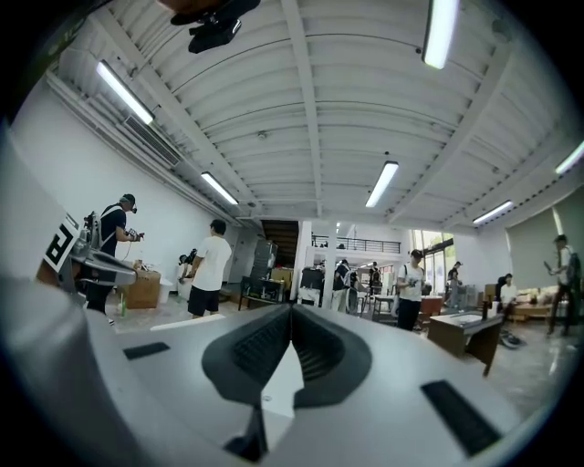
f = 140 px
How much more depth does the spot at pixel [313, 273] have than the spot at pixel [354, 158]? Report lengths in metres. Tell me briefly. Something like 1.60 m.
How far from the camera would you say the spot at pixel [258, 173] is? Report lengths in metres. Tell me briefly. Roughly 2.45 m.
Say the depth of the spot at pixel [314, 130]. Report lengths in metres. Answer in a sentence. That's 1.34 m.
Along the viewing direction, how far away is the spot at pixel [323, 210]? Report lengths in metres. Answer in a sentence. It's roughly 3.50 m from the lens.
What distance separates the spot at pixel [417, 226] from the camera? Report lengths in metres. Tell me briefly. Approximately 2.85 m.
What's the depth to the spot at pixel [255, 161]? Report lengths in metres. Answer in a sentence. It's 2.14 m away.
